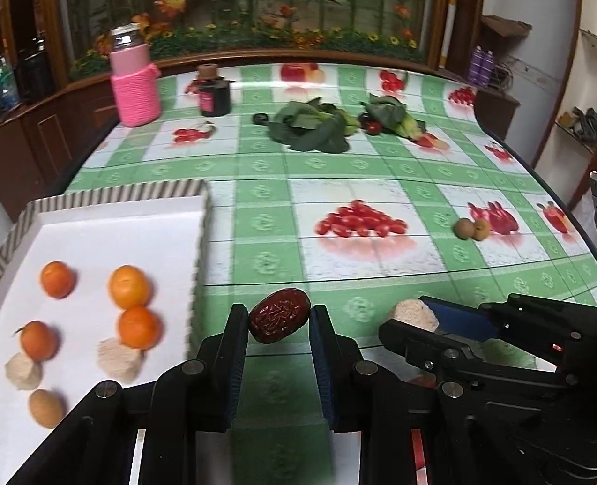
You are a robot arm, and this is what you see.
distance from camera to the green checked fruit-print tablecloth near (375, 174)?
From the viewpoint of this photo, the green checked fruit-print tablecloth near (375, 174) is 34.4 centimeters away.

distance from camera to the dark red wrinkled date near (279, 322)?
From the viewpoint of this photo, the dark red wrinkled date near (279, 322) is 11.5 centimeters away.

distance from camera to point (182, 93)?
From the viewpoint of this photo, point (182, 93) is 49.9 centimeters away.

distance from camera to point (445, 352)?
From the viewpoint of this photo, point (445, 352) is 11.3 centimeters away.

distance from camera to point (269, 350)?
From the viewpoint of this photo, point (269, 350) is 18.5 centimeters away.

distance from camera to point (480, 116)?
From the viewpoint of this photo, point (480, 116) is 126.0 centimeters away.

